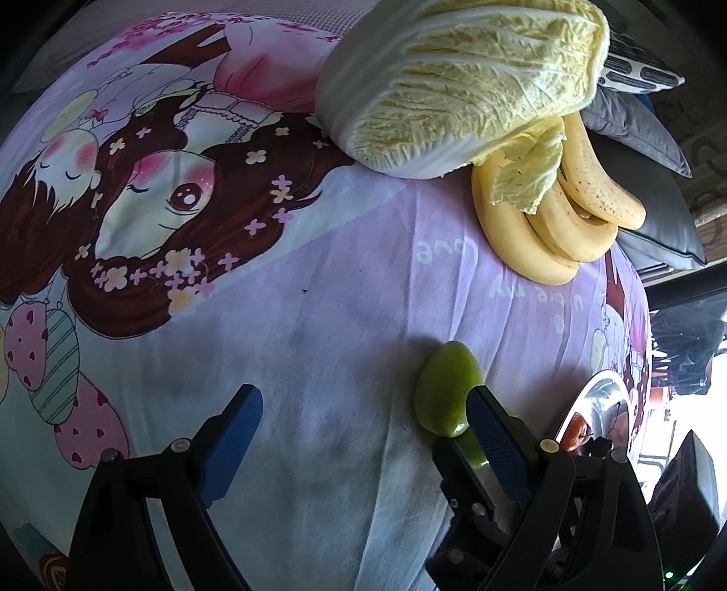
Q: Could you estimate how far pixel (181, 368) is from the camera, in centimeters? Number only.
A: 12
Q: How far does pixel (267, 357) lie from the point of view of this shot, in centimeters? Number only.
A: 13
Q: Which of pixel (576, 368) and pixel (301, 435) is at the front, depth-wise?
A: pixel (301, 435)
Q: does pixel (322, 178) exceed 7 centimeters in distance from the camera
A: Yes
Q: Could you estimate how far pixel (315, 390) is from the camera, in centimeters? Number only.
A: 14
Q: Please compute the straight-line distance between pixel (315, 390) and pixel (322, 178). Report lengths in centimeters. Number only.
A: 13
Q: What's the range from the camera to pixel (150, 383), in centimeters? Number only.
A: 11
